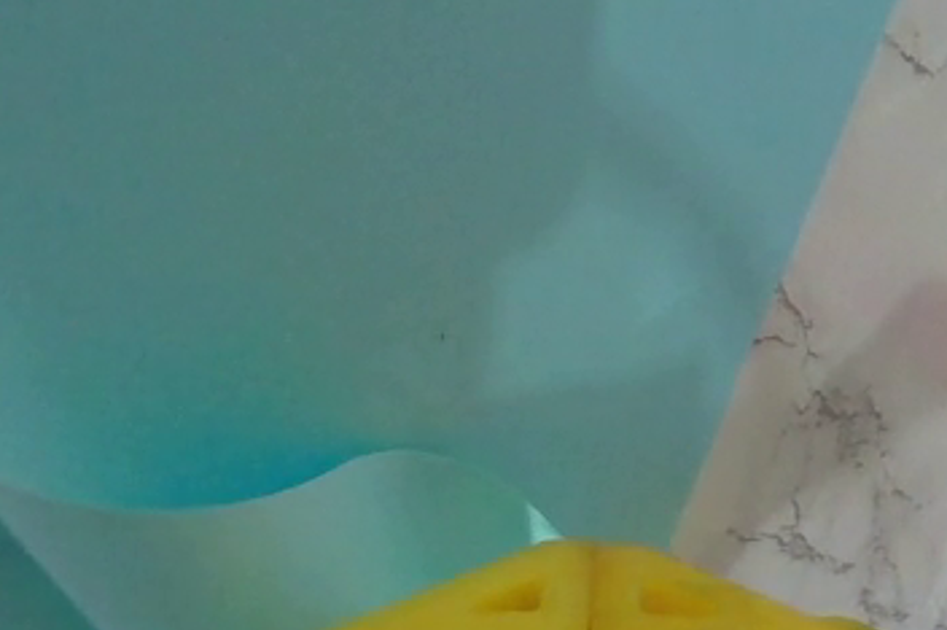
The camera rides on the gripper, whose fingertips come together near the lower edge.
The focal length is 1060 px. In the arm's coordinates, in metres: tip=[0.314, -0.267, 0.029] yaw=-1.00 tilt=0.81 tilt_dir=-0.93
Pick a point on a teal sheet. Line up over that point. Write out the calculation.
Teal sheet: at (262, 36)
Spot straight below the gripper: (469, 514)
Error right in the image ≈ -0.014 m
Error up in the image ≈ 0.051 m
Image right, in the arm's axes = (cos(yaw), sin(yaw)) = (cos(-1.00), sin(-1.00)) = (0.540, -0.841)
Image up, in the arm's axes = (-sin(yaw), cos(yaw)) = (0.841, 0.540)
Move = error right * image right + error up * image up = -0.014 * (0.540, -0.841) + 0.051 * (0.841, 0.540) = (0.035, 0.039) m
Target = tip + move = (0.314, -0.267) + (0.035, 0.039) = (0.349, -0.228) m
Distance to move = sqrt(0.035^2 + 0.039^2) = 0.052 m
Lined up before moving (within 0.02 m)? 0.052 >= 0.02, so no
